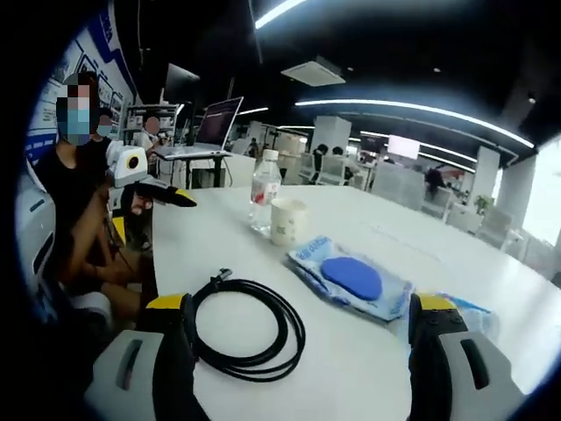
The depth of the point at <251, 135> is 499cm.
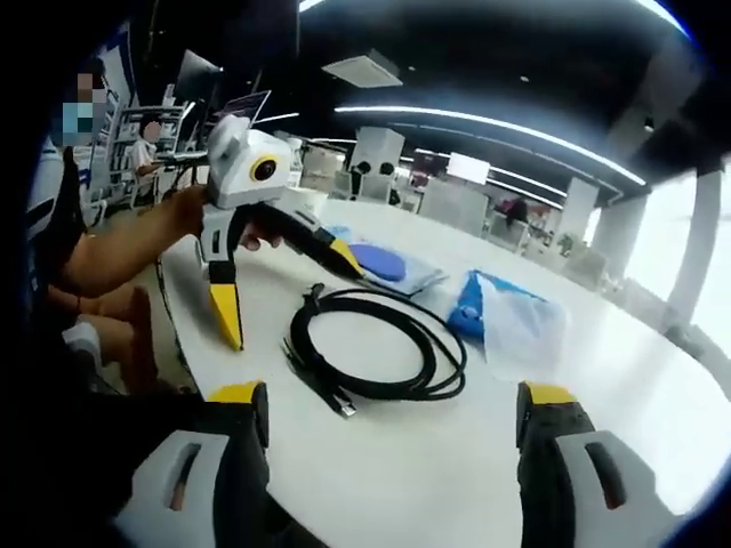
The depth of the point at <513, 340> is 22cm.
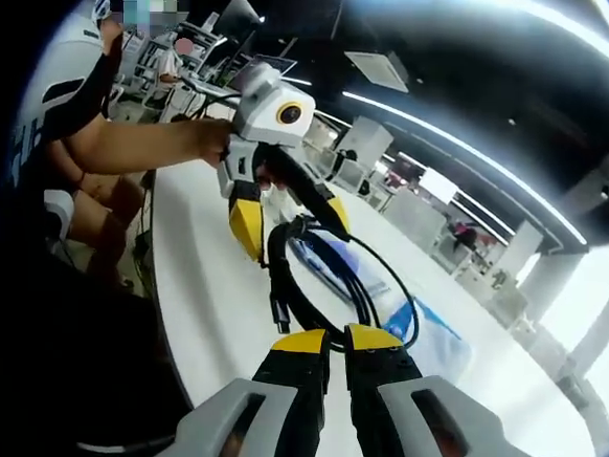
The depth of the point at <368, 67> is 288cm.
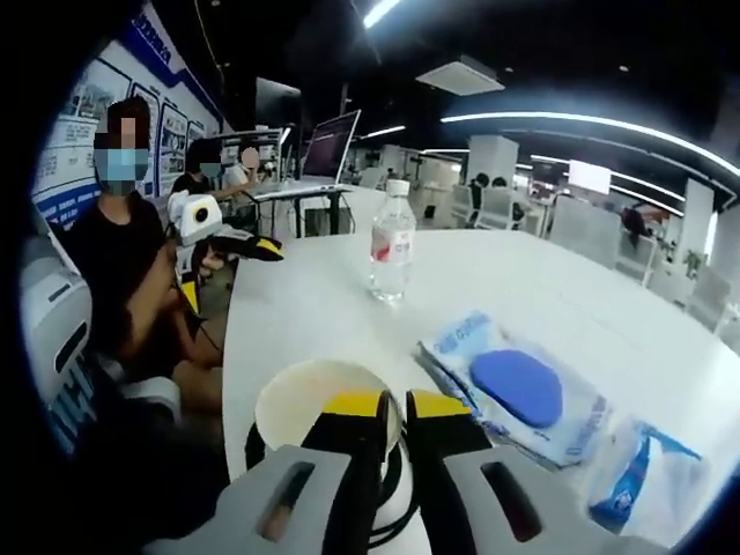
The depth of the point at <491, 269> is 55cm.
